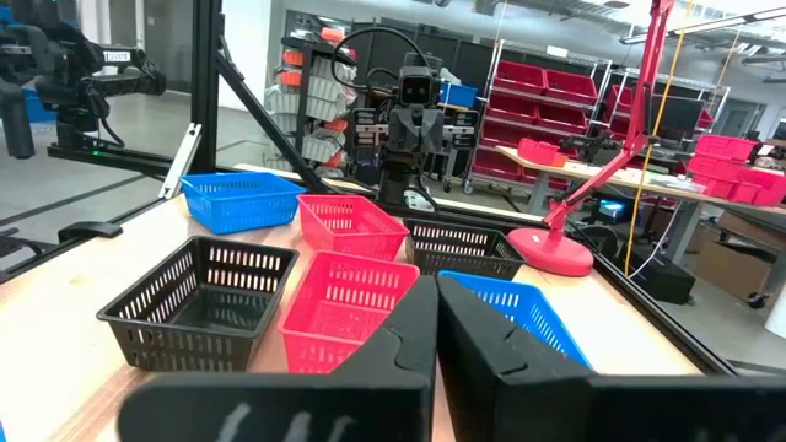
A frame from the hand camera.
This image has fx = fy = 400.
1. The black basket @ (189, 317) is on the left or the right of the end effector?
Left.
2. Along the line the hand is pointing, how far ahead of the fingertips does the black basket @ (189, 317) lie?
8 inches.
